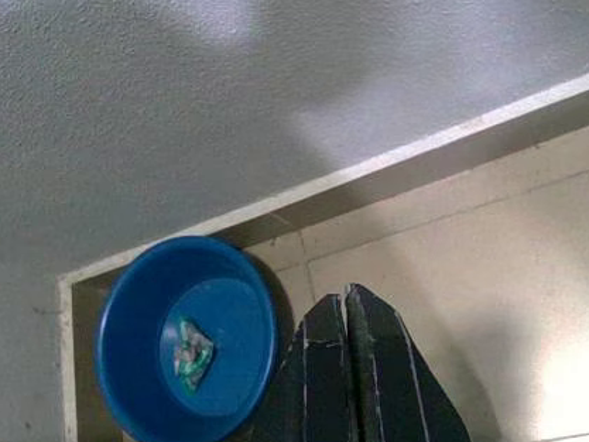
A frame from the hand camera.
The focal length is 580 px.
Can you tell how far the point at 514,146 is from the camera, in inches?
27.7 in
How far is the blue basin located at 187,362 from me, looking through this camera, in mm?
828 mm
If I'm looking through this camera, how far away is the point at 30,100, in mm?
462 mm
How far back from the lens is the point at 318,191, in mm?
715 mm
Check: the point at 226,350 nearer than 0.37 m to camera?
no
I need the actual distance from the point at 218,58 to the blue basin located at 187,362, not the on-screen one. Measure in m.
0.505 m
